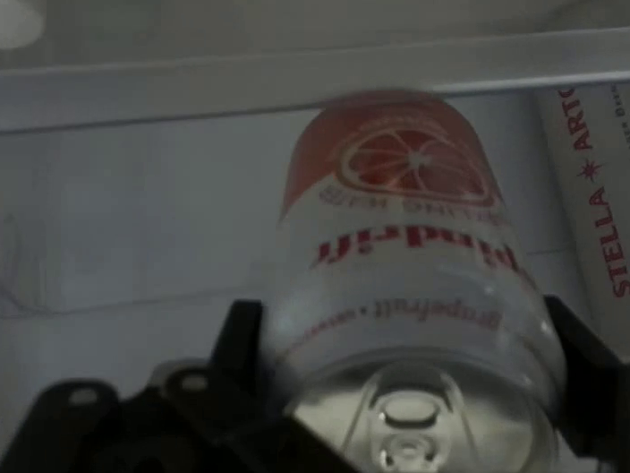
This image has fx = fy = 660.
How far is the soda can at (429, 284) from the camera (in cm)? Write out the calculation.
Physical span ≈ 5.7 cm
Endpoints: (269, 284), (534, 284)
Span in pixels = 534 - 269 = 265 px
Distance = focal length × physical span / span in pixels = 660 × 5.7 / 265 = 14.2 cm
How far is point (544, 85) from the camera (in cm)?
20.5
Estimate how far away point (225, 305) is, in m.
0.286
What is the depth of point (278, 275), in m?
0.152
